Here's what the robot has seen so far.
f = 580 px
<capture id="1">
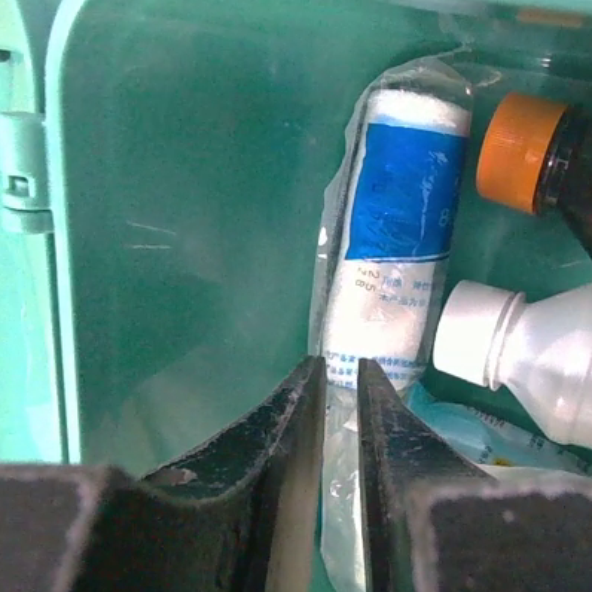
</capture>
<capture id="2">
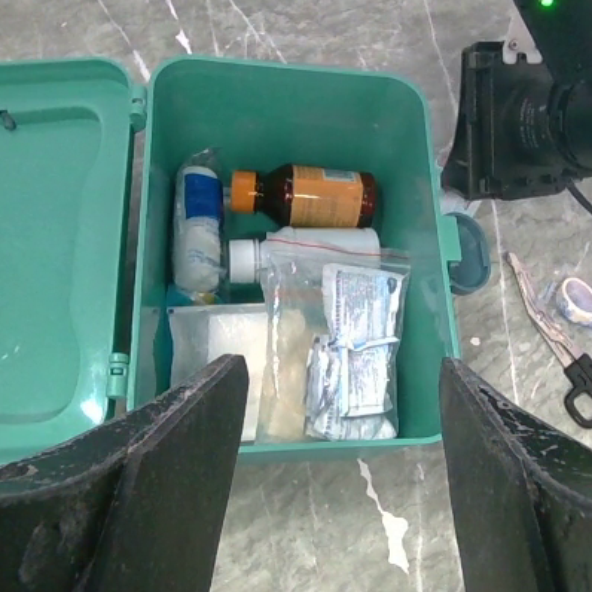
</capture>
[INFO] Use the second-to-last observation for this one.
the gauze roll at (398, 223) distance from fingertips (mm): 41
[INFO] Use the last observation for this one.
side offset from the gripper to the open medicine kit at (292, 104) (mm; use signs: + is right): -49
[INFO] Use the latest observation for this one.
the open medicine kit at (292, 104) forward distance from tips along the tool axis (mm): 243
